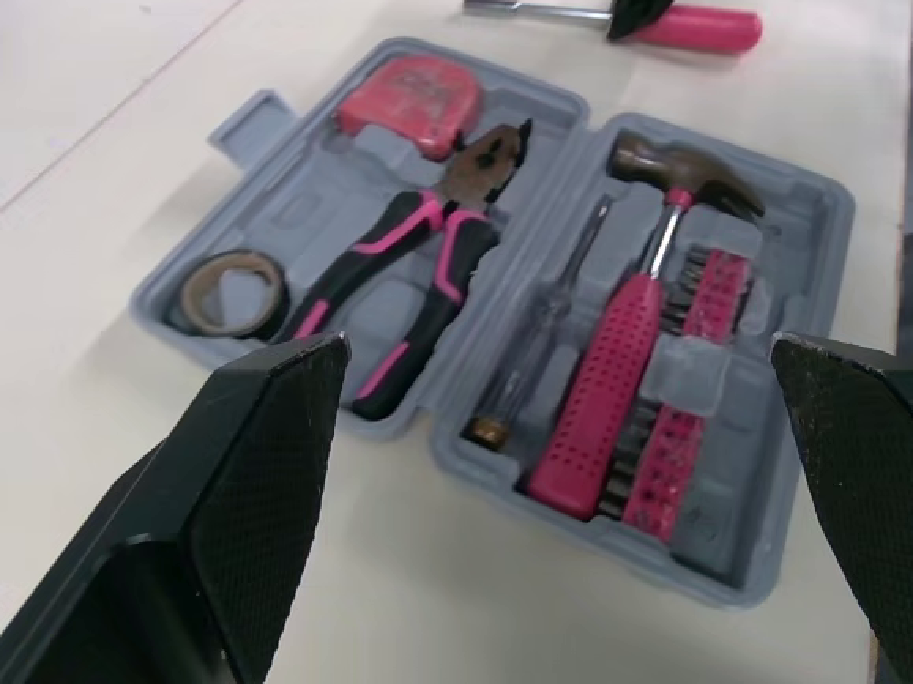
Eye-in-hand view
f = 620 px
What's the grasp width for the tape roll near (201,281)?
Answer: approximately 4.2 centimetres
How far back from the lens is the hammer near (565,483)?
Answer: approximately 20.5 centimetres
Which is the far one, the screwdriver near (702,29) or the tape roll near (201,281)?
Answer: the screwdriver
